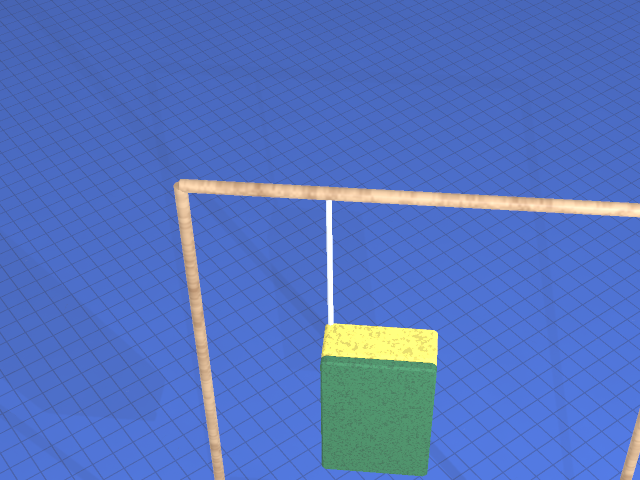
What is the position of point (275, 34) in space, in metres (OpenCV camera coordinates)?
(-0.052, -0.238, 1.284)

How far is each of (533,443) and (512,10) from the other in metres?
0.634

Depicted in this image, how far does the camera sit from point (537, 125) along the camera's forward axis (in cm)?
114.7

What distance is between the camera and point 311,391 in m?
0.892

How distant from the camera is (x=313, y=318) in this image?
951 millimetres

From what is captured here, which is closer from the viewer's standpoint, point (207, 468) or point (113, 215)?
point (207, 468)

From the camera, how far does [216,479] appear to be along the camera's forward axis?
67.4 cm

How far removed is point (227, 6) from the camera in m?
1.332

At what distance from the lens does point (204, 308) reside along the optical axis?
3.156 feet

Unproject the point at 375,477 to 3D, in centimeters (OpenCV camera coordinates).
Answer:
(4.2, 17.8, 83.0)

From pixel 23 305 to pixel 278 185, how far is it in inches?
20.51

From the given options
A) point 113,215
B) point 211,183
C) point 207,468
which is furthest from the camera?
point 113,215

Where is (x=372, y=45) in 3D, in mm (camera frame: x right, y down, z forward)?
(60, -222, 1263)

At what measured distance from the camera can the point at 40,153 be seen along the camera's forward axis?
1127 mm

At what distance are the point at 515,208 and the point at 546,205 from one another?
1.4 centimetres

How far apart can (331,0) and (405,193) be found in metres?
0.872

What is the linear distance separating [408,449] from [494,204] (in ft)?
0.526

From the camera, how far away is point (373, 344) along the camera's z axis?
562 millimetres

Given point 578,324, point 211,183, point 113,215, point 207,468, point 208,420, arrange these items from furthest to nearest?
point 113,215, point 578,324, point 207,468, point 208,420, point 211,183

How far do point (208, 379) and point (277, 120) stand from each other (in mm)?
587

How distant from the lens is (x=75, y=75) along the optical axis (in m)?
1.229

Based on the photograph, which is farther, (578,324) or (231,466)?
(578,324)
